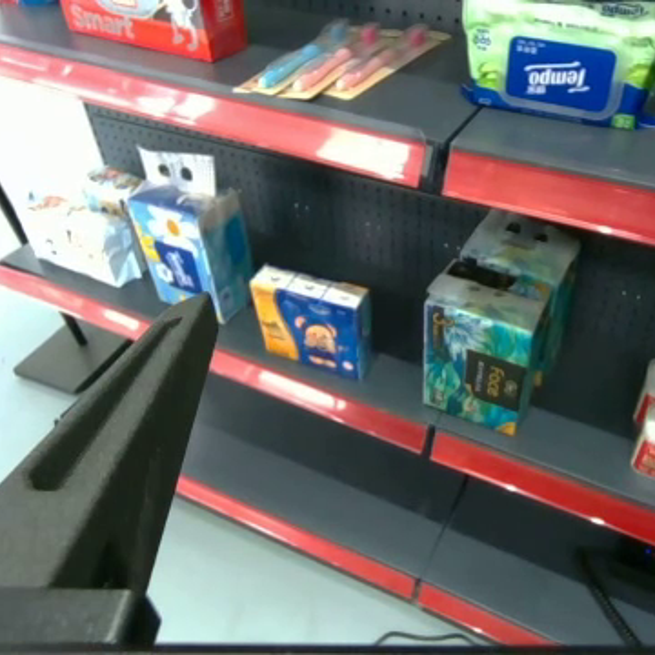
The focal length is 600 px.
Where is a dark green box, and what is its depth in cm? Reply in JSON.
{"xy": [495, 337], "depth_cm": 68.3}
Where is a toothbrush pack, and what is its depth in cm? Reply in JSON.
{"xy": [341, 59], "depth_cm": 63.7}
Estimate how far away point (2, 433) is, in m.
1.400
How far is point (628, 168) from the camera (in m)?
0.485
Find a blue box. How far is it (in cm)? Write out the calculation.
Position in the image: (186, 246)
Edges: (146, 259), (246, 239)
Size in the image = √((246 - 146)² + (259 - 239)²) = 102 px
True size ≈ 15.7 cm
Depth = focal length × true size / size in the image = 600 × 15.7 / 102 = 92.4 cm
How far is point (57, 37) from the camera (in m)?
0.708
